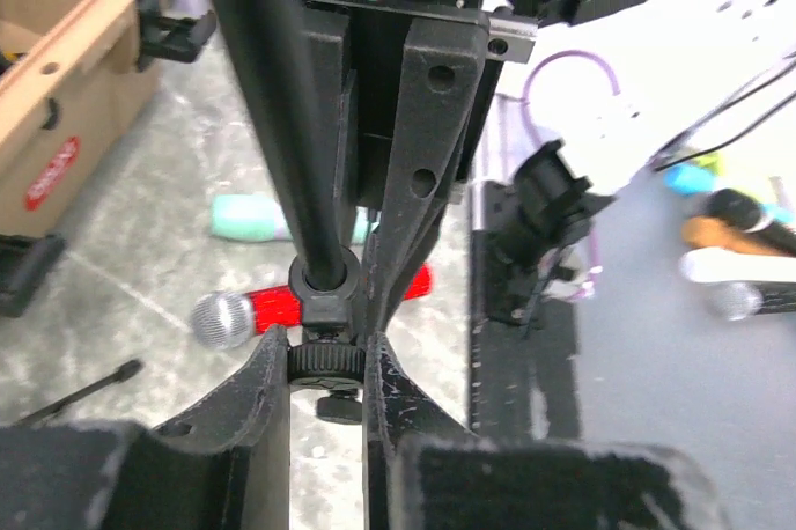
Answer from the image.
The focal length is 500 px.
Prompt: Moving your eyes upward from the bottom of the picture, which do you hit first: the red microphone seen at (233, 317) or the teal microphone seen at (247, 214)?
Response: The red microphone.

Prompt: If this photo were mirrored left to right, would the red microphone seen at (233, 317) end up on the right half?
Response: Yes.

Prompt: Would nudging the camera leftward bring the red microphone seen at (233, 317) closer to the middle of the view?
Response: Yes.

